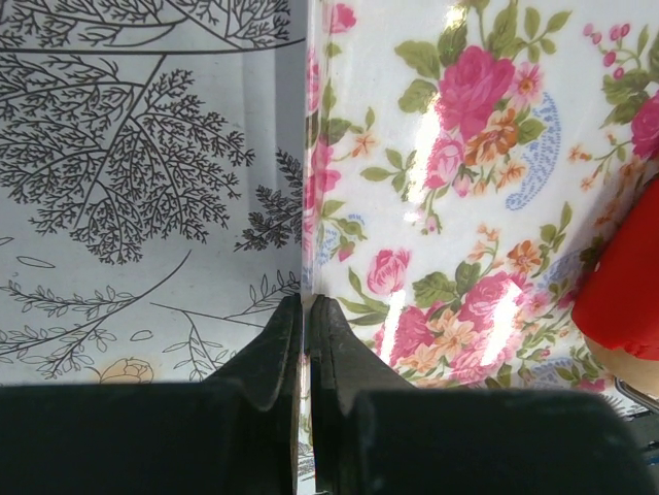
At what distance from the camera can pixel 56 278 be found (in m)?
0.124

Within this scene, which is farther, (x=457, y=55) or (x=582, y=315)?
(x=582, y=315)

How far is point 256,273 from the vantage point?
0.143 metres

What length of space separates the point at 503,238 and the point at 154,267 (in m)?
0.122

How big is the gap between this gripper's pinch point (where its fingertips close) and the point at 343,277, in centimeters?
1.5

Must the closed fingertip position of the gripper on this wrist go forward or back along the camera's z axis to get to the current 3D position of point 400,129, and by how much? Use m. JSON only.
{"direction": "back", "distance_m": 0.018}

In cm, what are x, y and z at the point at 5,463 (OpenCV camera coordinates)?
(-2.2, 1.5, 2.9)

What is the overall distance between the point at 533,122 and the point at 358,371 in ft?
0.350

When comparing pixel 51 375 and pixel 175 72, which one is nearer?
pixel 175 72

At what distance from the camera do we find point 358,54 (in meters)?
0.116

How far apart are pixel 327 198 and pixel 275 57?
0.042 metres

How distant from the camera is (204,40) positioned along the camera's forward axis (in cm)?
10.5

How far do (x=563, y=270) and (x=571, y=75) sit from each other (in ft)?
0.264

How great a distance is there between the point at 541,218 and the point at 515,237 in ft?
0.038

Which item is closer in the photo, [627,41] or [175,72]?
[175,72]

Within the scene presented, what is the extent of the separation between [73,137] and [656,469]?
1.410ft

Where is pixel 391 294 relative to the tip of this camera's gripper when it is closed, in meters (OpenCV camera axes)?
(0.029, -0.003, 0.015)

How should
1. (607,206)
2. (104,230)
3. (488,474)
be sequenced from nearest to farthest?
1. (488,474)
2. (104,230)
3. (607,206)

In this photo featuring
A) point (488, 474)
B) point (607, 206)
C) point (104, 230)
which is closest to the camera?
point (488, 474)

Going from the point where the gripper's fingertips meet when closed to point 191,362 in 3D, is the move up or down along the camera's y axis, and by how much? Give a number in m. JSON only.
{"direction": "down", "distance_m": 0.020}

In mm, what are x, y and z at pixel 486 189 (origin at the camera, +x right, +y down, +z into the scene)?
(53, -20, 152)

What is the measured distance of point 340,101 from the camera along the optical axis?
121 millimetres

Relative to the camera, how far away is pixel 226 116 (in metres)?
0.116

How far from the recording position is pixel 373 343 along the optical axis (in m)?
0.175

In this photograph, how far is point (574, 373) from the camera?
0.229 metres

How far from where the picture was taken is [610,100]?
147 mm

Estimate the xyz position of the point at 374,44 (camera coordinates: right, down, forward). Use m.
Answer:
(0.012, -0.053, 0.116)
